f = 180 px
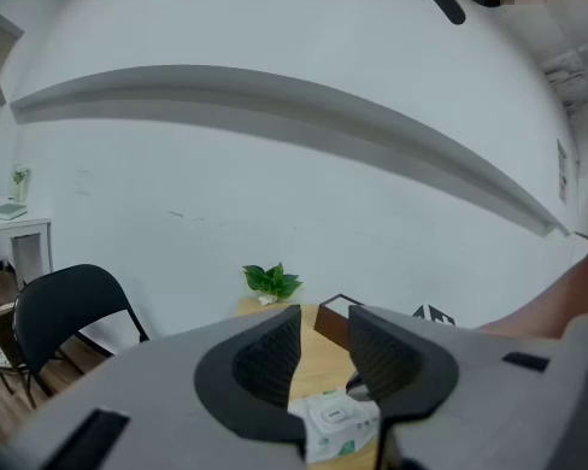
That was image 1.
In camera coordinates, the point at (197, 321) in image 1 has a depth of 74 centimeters.
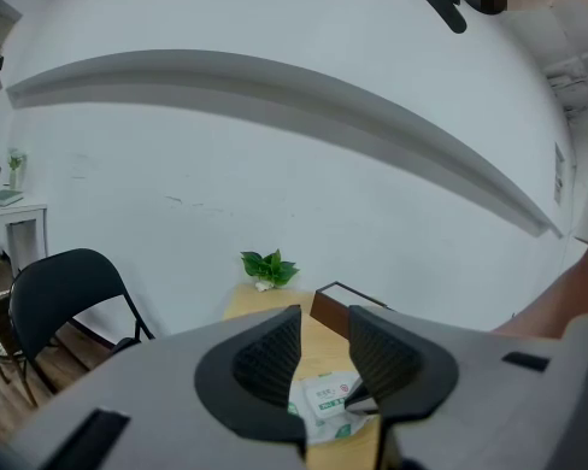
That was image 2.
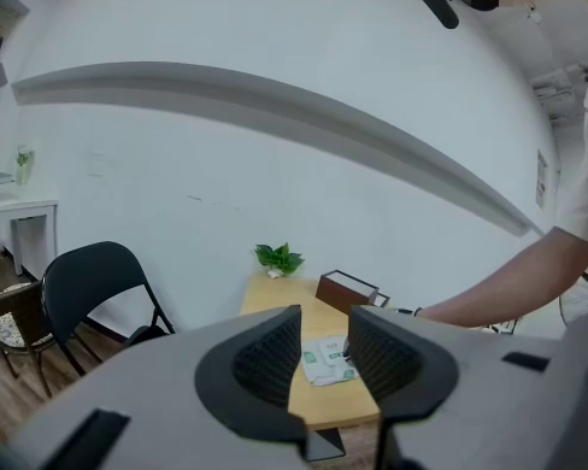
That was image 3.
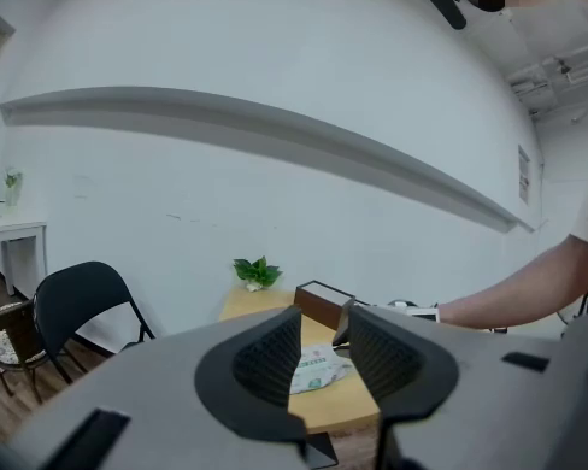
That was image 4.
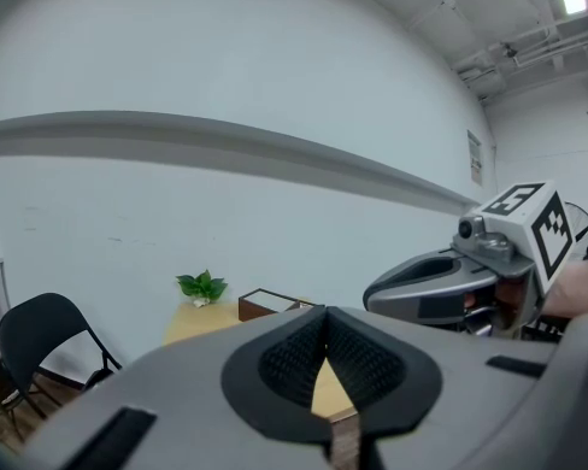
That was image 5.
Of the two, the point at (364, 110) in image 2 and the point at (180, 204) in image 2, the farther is the point at (180, 204) in image 2.
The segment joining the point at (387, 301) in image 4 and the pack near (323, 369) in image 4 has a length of 77 centimeters.
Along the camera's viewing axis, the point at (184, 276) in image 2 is 72 centimeters out.
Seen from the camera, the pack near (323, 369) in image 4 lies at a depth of 39 centimeters.
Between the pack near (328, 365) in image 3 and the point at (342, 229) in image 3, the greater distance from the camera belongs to the point at (342, 229) in image 3.
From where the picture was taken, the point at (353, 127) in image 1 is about 61 centimeters away.
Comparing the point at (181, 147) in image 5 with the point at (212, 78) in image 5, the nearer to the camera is the point at (212, 78) in image 5.
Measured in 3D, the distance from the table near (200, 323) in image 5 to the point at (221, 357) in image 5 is 73 centimeters.
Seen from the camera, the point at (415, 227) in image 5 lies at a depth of 120 centimeters.
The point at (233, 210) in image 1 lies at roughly 67 centimeters from the camera.
